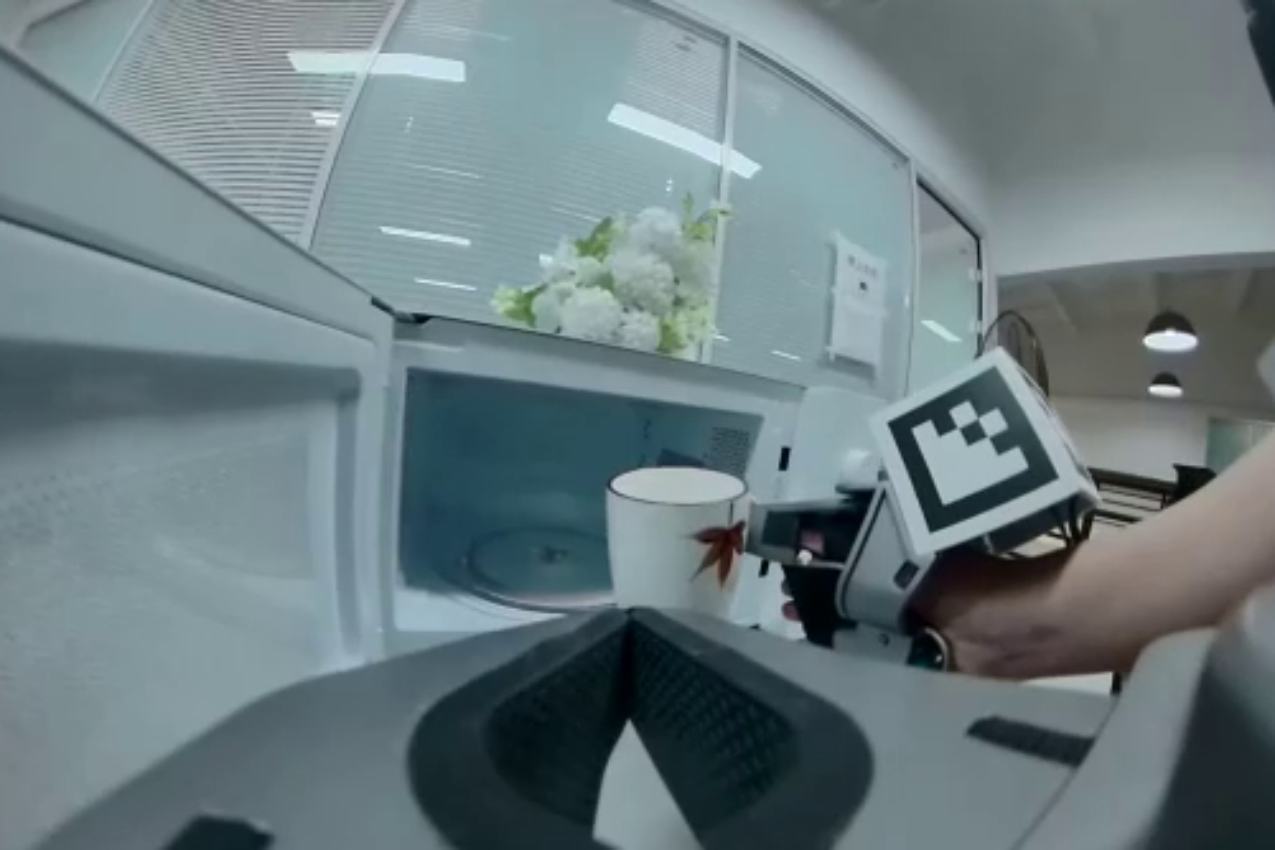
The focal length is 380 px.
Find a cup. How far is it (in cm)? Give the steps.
Position in the image: (675, 520)
Edges: (609, 533), (743, 544)
Size in pixels = sqrt((743 - 609)^2 + (544 - 533)^2) = 134 px
Real size: about 6.5 cm
Distance = focal length * real size / size in pixels = 380 * 6.5 / 134 = 18.4 cm
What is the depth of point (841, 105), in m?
1.205
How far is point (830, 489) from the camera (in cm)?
31.6
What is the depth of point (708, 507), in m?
0.168
